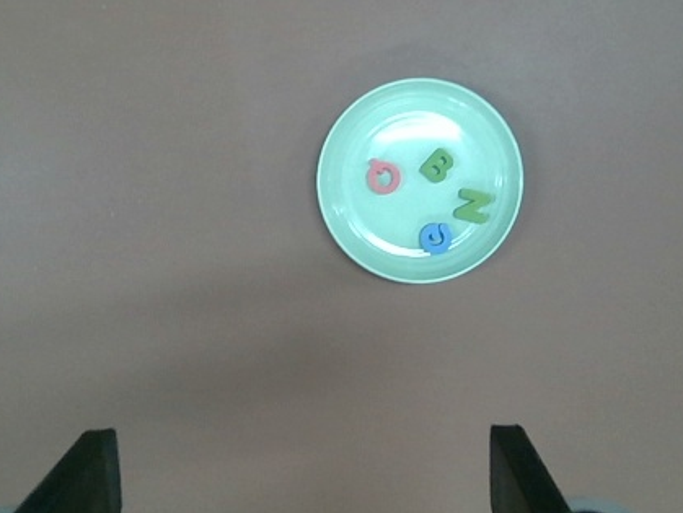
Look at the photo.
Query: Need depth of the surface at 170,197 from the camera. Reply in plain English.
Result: 25.4 inches.
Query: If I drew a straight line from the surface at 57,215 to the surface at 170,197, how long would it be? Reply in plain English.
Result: Roughly 4.8 inches in a straight line.
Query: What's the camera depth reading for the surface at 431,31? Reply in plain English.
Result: Depth: 23.8 inches.
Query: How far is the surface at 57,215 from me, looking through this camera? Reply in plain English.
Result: The camera is 25.8 inches from the surface at 57,215.
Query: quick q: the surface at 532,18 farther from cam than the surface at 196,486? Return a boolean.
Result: false
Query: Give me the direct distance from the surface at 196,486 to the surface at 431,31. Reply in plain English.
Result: ~20.9 inches
